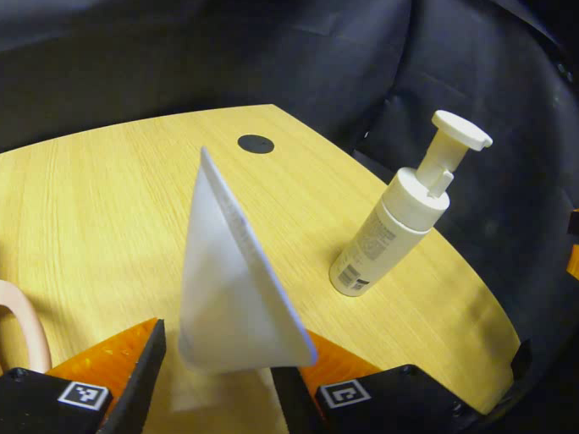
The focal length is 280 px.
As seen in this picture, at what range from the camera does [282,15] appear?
0.347 meters

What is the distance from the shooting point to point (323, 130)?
62.0 cm

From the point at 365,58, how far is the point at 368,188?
0.390m

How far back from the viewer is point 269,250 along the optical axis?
0.241m

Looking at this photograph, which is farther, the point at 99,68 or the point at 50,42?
the point at 99,68

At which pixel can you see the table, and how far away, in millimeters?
[85, 181], 235 millimeters

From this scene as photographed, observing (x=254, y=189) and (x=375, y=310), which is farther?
(x=254, y=189)

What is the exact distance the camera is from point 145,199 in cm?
24.3

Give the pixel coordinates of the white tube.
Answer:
(234,282)

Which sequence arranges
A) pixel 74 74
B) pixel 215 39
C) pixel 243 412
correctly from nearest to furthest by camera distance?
pixel 243 412
pixel 74 74
pixel 215 39

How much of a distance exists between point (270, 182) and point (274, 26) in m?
0.325

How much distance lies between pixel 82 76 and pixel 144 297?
0.337m

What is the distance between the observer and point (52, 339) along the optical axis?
11.8 cm

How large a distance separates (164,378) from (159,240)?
13.2 cm

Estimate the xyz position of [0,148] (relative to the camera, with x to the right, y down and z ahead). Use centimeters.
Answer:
(-41.1, -11.8, 21.1)

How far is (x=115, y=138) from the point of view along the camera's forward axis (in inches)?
12.07

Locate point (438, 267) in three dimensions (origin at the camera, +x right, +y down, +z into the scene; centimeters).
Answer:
(18.8, 6.9, 29.3)

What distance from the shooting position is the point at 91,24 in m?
0.187

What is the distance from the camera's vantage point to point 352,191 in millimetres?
349
